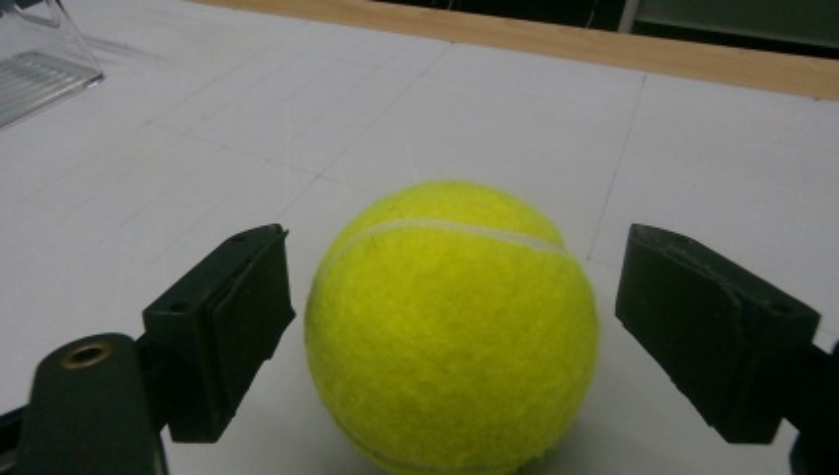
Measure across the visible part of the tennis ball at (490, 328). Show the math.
Real size ≈ 4.9 cm
Edges: (305, 328), (596, 328)
Size in the image = 596 − 305 = 291 px
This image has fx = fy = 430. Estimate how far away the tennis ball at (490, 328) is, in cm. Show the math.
Depth = focal length × real size ÷ size in the image = 430 × 4.9 ÷ 291 = 7.2 cm
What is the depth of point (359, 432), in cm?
7.2
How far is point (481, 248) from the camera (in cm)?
7.5
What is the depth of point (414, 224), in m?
0.081
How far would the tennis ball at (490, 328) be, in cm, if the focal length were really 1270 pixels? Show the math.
Depth = focal length × real size ÷ size in the image = 1270 × 4.9 ÷ 291 = 21.4 cm
